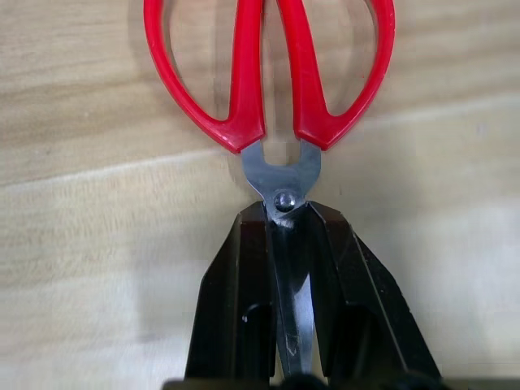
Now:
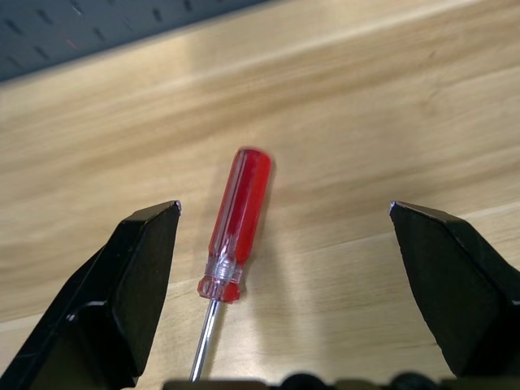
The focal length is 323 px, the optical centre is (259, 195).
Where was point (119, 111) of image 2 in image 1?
out of view
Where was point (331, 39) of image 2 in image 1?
out of view
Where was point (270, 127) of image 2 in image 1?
out of view
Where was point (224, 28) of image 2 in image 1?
out of view
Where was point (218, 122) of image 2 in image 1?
out of view
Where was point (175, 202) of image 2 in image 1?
on the gripper
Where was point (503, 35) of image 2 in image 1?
out of view
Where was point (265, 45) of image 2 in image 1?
out of view
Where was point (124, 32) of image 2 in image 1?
out of view
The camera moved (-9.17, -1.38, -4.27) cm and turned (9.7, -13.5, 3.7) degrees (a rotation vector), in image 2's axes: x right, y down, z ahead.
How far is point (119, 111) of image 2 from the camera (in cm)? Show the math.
Match in image 1: out of view, so can't triangulate
Estimated depth ≈ 21.4 cm
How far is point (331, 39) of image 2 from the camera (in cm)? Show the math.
Match in image 1: out of view, so can't triangulate
Estimated depth ≈ 20.6 cm
